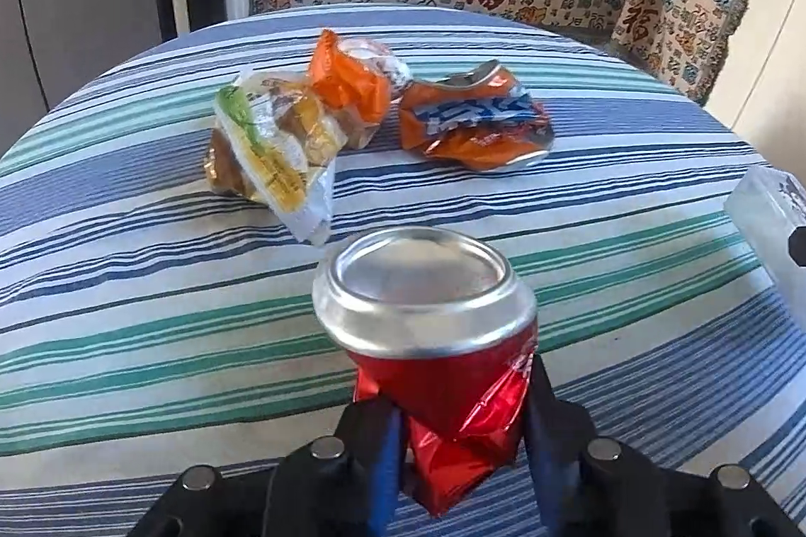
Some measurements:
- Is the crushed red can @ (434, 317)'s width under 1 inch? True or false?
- False
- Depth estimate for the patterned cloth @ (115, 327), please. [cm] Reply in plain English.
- From the viewpoint of this photo, the patterned cloth @ (115, 327) is 13.1 centimetres away.
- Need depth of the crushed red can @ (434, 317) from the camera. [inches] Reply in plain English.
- Looking through the camera, the crushed red can @ (434, 317) is about 3.6 inches away.
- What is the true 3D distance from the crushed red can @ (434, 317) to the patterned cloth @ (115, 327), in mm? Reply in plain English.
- Taking depth into account, the crushed red can @ (434, 317) and the patterned cloth @ (115, 327) are 140 millimetres apart.
